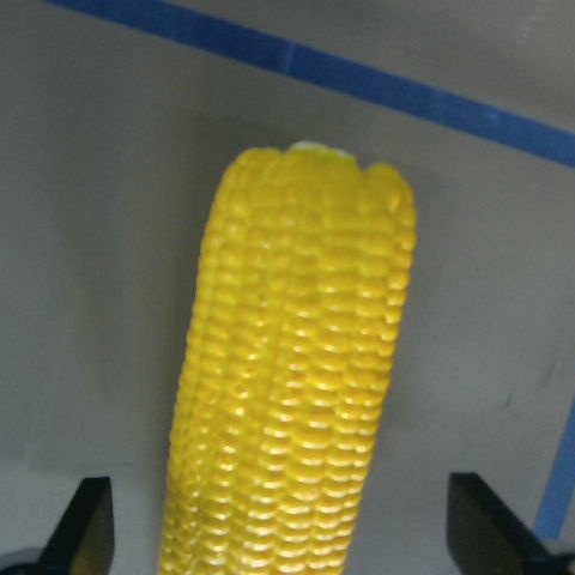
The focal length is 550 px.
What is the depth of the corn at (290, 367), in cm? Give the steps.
True size ≈ 4.8 cm
Opposite edges: (185, 351), (388, 383)
Size in pixels = √((388 − 185)² + (383 − 351)²) = 206 px
Distance = focal length × true size ÷ size in pixels = 550 × 4.8 ÷ 206 = 12.8 cm
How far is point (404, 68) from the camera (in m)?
0.16
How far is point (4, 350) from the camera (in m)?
0.16
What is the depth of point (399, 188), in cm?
12.2
